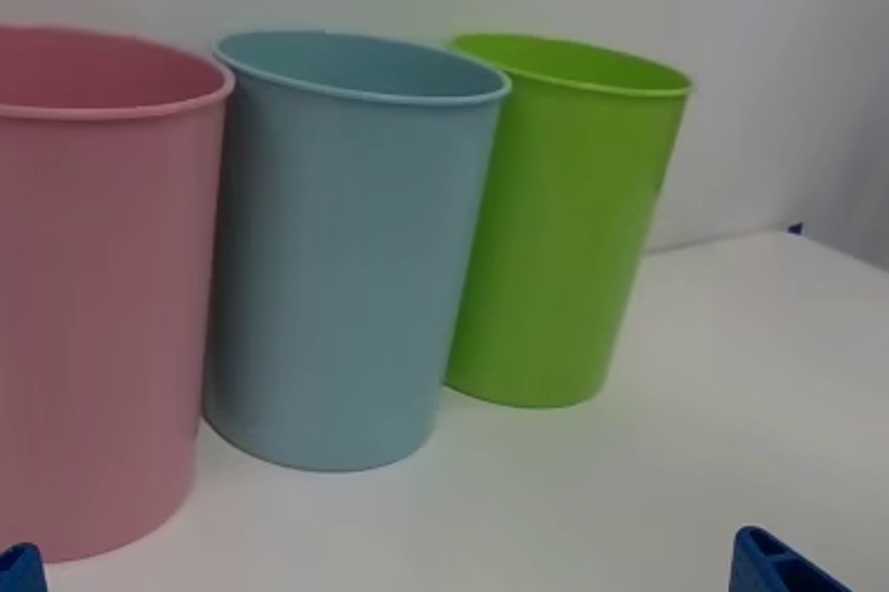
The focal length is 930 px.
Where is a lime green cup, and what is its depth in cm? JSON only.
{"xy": [555, 218], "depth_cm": 57.9}
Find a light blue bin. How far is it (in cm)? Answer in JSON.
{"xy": [340, 244], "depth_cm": 47.5}
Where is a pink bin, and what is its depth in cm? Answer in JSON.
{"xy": [27, 281], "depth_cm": 37.8}
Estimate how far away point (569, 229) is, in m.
0.583
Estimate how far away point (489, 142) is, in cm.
49.6
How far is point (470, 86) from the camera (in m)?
0.553
